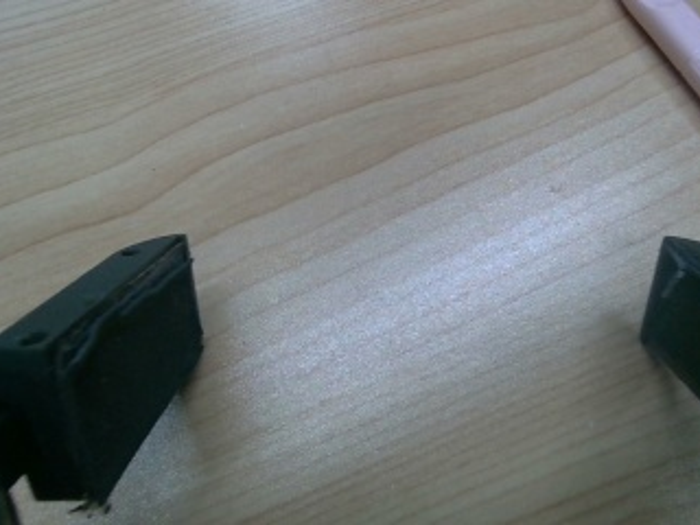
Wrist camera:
Q1. Which of these two is further from the camera: the spot at [357, 86], the spot at [117, 261]?
A1. The spot at [357, 86]

Q2. In this photo, does the spot at [92, 458] lie less than 0.096 meters from the point the shot was taken from?
A2. Yep

Q3. what depth is the spot at [436, 333] at
A3. 0.10 meters

Q4. Range to the spot at [197, 117]?
A4. 0.13 meters

Q5. If I'm looking through this camera, how far away is the spot at [591, 254]?
A5. 0.11 meters

Q6. How far does the camera sit from the spot at [318, 359]?
A6. 0.10 meters

Q7. dist the spot at [436, 333] to the spot at [92, 458]?
A7. 0.06 meters

